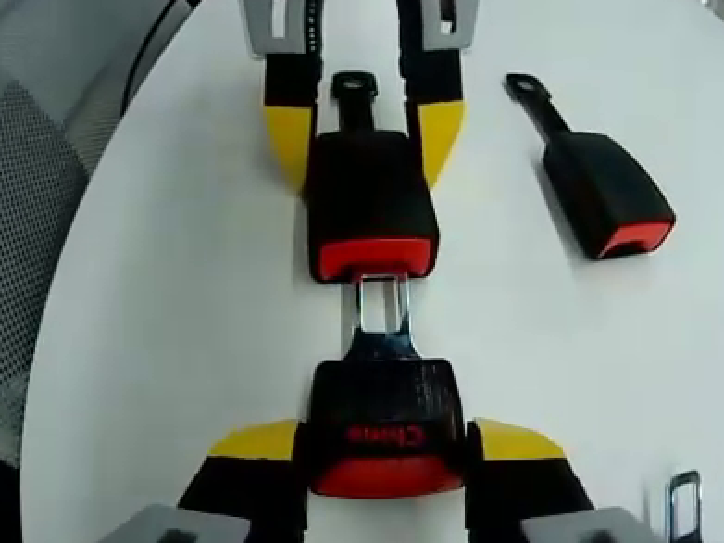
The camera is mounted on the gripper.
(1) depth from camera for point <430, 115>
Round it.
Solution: 16 centimetres.
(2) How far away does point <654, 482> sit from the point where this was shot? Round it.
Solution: 12 centimetres.
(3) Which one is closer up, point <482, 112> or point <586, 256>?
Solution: Point <586, 256>.
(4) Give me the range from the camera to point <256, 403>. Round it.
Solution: 14 centimetres.
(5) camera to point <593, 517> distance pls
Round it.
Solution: 6 centimetres.
